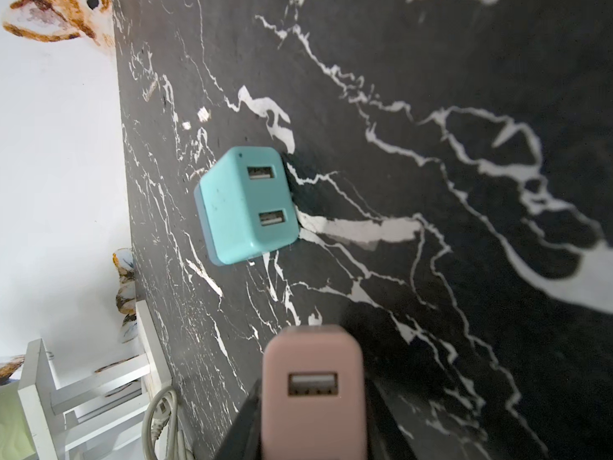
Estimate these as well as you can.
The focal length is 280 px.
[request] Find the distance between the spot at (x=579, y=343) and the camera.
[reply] 5.7 cm
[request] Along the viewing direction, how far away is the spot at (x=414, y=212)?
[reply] 8.1 cm
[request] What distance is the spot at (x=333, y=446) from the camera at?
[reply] 6.9 cm
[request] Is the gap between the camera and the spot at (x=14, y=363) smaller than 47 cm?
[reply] no
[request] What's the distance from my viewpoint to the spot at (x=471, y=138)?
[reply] 6.7 cm
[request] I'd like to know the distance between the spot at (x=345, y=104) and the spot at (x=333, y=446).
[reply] 9.4 cm
